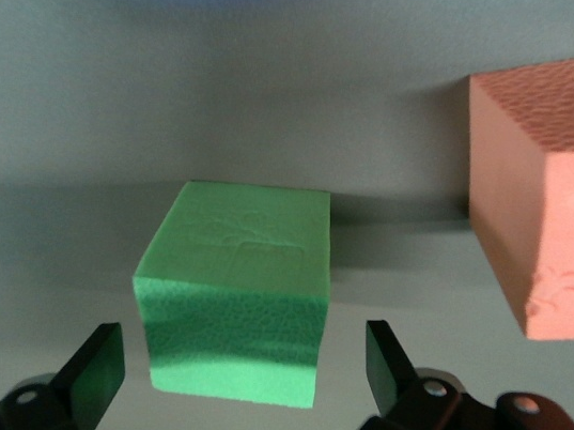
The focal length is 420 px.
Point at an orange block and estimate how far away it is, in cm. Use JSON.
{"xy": [553, 202], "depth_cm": 9.4}
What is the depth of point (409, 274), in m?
0.18
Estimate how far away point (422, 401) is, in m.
0.10
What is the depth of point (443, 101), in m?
0.14
